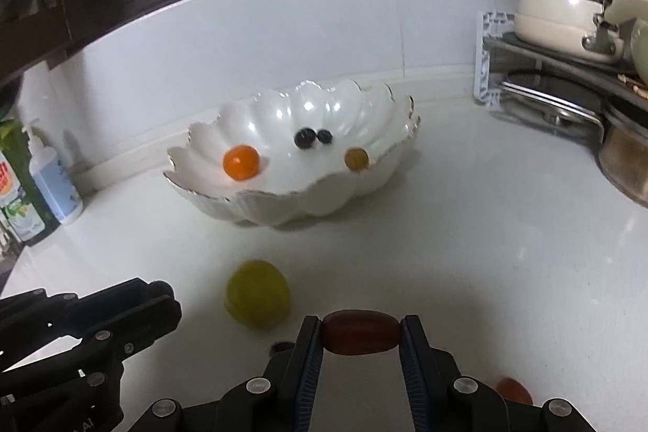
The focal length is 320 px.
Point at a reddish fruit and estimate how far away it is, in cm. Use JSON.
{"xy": [514, 389], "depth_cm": 15.7}
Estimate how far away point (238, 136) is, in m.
0.400
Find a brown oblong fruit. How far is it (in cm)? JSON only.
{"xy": [360, 331], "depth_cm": 11.4}
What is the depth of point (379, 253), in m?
0.264
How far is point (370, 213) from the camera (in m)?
0.302
